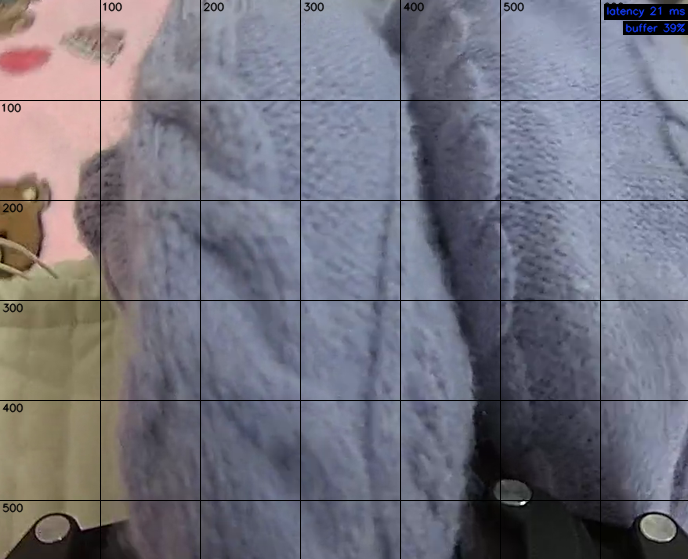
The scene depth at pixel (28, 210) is 42.4 cm.
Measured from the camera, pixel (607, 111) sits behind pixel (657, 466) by 2.6 cm.
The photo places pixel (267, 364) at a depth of 6.9 cm.
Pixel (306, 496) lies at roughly 6.4 cm from the camera.
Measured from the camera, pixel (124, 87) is 59.0 cm away.
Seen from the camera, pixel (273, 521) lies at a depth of 6.2 cm.
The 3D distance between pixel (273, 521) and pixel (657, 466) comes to 7.2 cm.
